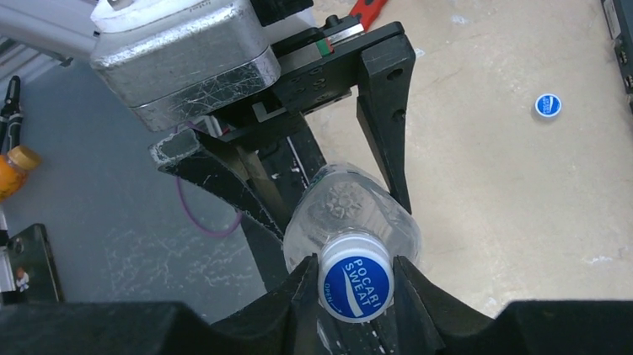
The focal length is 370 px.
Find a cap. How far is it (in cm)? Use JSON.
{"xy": [355, 288], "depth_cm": 13.4}
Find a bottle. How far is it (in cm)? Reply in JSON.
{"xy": [340, 201], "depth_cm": 17.9}
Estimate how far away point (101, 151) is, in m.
0.594
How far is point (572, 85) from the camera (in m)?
0.444
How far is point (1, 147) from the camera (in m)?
0.634
